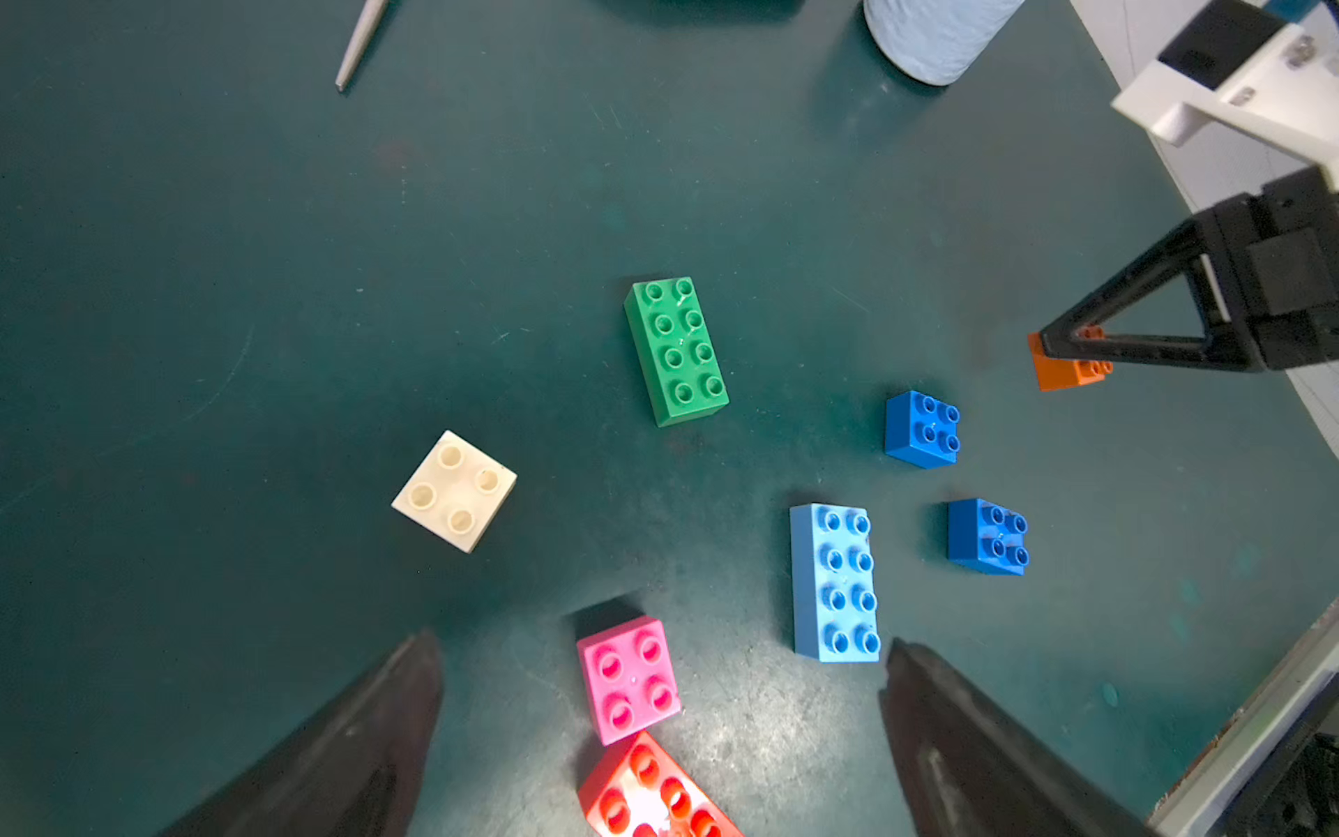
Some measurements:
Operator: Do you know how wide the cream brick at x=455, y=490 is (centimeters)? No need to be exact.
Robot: roughly 3 cm
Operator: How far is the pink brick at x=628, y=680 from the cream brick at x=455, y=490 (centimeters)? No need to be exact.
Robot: roughly 9 cm
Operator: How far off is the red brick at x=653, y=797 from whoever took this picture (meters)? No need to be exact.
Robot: roughly 0.17 m
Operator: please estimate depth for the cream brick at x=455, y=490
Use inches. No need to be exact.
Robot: roughly 7 in
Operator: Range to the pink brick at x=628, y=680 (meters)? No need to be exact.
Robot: roughly 0.17 m
